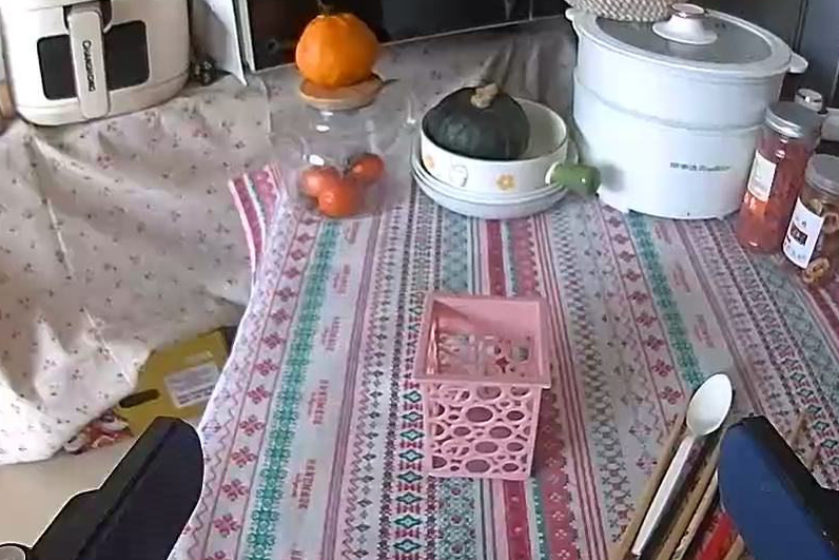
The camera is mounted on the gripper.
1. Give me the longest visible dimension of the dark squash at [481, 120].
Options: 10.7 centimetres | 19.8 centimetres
10.7 centimetres
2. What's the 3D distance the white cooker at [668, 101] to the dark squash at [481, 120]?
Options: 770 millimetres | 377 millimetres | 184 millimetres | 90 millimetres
184 millimetres
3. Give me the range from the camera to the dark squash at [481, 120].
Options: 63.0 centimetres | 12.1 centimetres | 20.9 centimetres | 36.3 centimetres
63.0 centimetres
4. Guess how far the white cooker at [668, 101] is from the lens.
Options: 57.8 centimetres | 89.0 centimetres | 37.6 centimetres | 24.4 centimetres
57.8 centimetres
